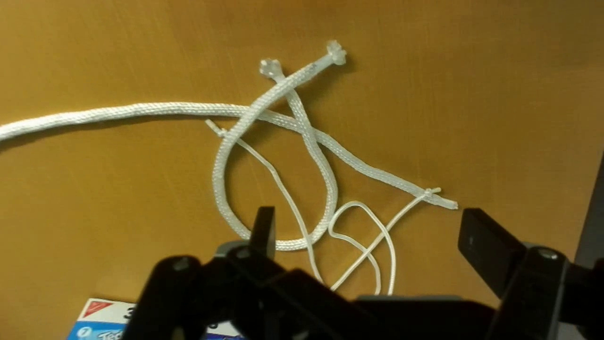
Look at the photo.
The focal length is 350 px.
[request] How far does point (539, 285) lie from the point of view of this shot?
[reply] 9.2 cm
[request] In this picture, how far from the camera is point (171, 158)?
[reply] 42.6 cm
[request] Measure how far point (171, 158) and point (11, 297) are from each other.
[reply] 31.3 cm
[request] Tell me how far into the scene point (11, 297) sits, measured from the camera.
[reply] 48.1 cm
[request] Can you tell how far point (546, 184) is from the camera?
[reply] 48.2 cm
